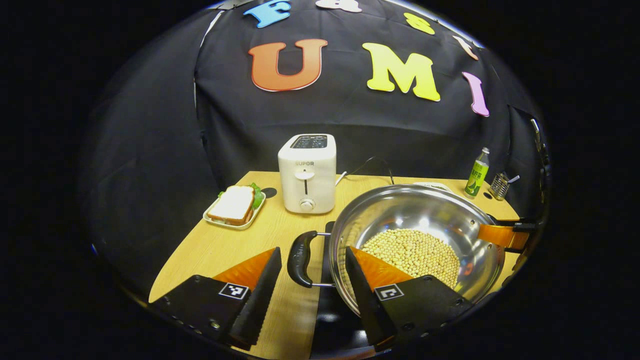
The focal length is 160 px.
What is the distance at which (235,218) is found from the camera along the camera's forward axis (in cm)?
27.5

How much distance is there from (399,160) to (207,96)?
2.752ft

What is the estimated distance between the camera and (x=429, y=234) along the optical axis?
0.215m

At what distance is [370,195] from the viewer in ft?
0.714

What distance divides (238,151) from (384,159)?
0.585 metres

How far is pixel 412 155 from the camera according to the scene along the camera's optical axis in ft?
1.866

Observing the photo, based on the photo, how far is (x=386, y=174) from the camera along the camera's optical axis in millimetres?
610

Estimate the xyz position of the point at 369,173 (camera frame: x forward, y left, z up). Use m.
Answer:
(0.616, -0.205, 0.042)

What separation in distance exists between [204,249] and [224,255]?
0.051 m

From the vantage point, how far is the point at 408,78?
433 mm

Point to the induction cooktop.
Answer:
[328,250]

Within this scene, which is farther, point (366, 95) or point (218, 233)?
point (366, 95)

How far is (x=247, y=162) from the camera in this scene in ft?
1.981

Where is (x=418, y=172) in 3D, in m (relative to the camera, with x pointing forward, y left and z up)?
(0.602, -0.439, 0.051)

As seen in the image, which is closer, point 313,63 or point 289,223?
point 289,223

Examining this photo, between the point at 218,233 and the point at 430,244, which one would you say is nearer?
the point at 430,244

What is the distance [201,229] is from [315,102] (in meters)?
0.561

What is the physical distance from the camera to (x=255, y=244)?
0.259 meters
